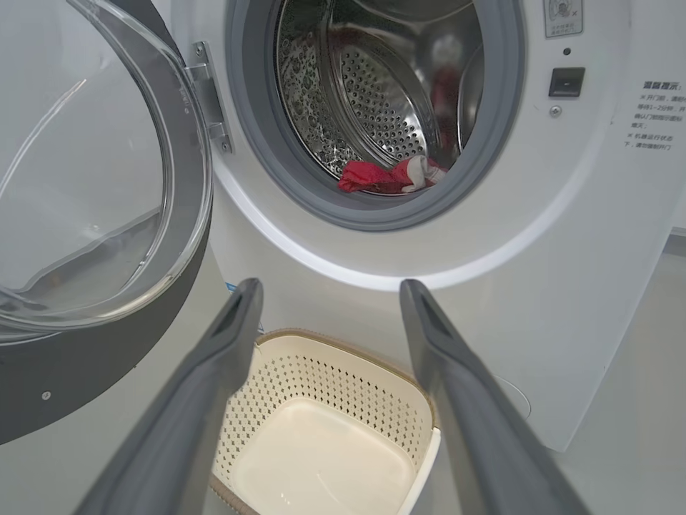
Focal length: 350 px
Operator: does the basket at (317, 339) exceed 30 cm in distance from the camera
Yes or no?
Robot: Yes.
Operator: For this image, determine the depth of pixel (567, 343). (Unit: cm)
Robot: 35.3 cm.
Operator: I'm wondering how far the basket at (317, 339) is from pixel (547, 231). (Unit: cm)
Robot: 29.1 cm.
Operator: Camera distance of pixel (634, 237)? (Unit: cm)
Robot: 28.2 cm.
Operator: From this vantage point, how far off is pixel (547, 231)? (Unit: cm)
Robot: 30.8 cm.
